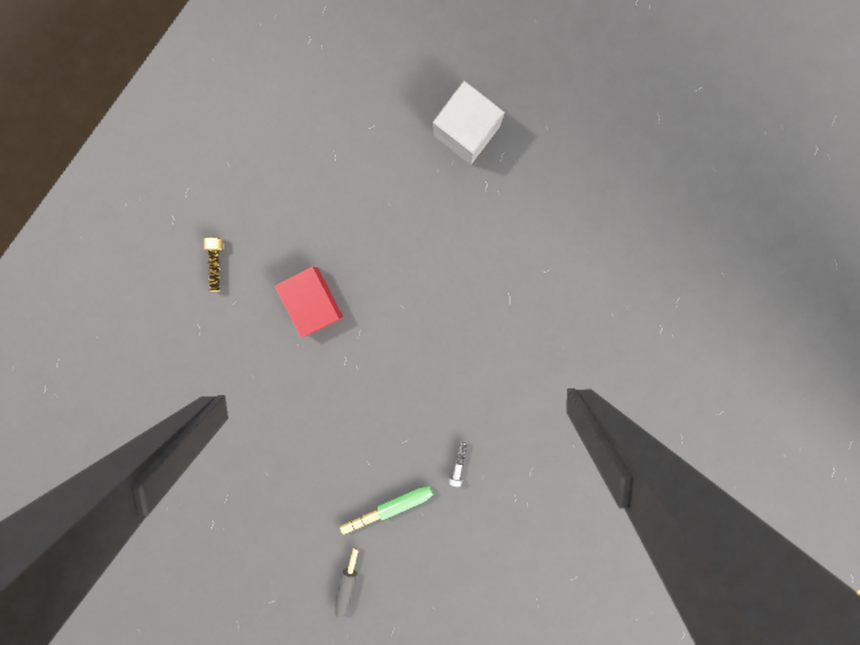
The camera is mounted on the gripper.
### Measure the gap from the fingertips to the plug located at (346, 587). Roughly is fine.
29 centimetres

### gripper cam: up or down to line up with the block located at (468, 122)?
Up

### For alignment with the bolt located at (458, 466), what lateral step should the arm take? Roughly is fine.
Right by 3 centimetres

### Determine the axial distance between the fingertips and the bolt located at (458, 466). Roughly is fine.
20 centimetres

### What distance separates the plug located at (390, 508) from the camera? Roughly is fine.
36 centimetres

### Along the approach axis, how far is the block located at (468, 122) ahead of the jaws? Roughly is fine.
22 centimetres

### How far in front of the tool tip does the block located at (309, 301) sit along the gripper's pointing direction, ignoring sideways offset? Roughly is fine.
22 centimetres

